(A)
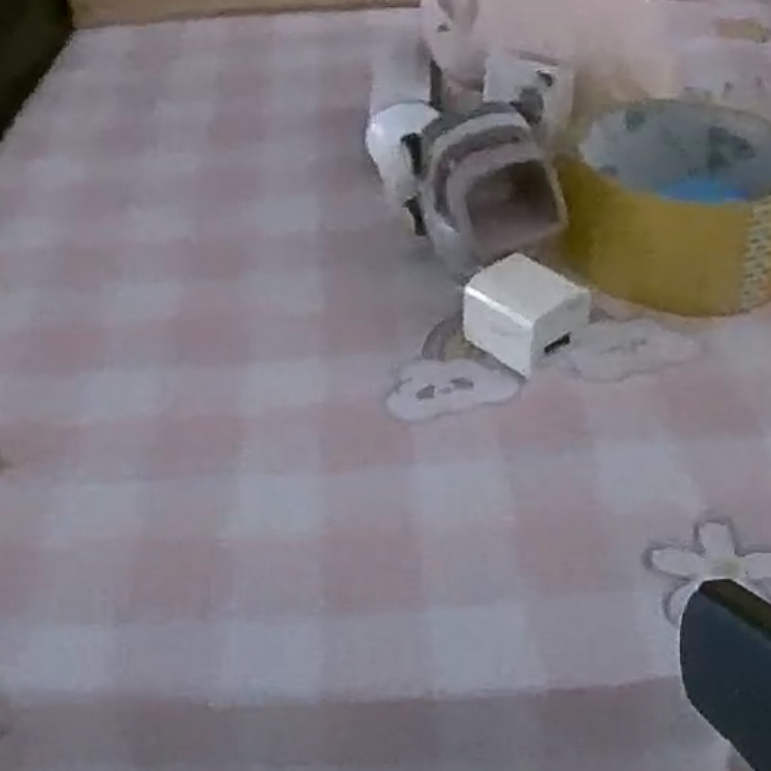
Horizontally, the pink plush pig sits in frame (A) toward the right.
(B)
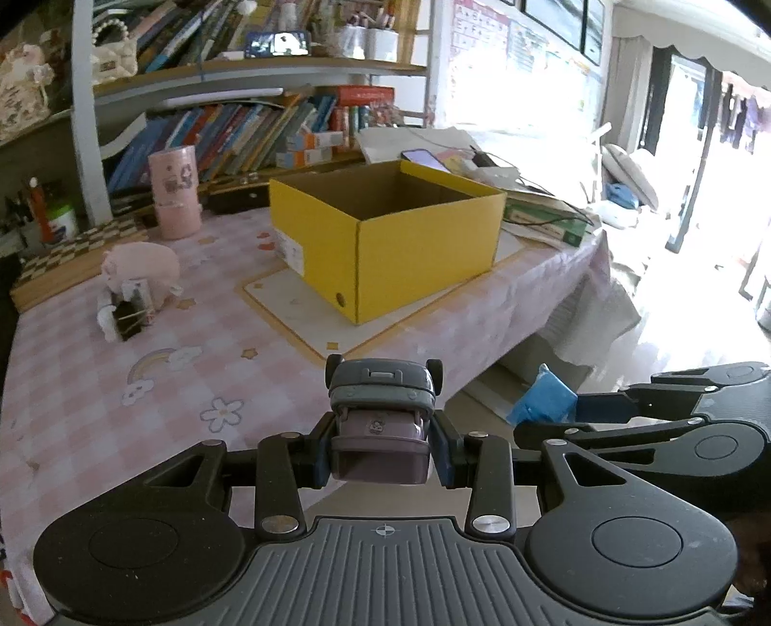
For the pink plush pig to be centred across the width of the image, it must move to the right.
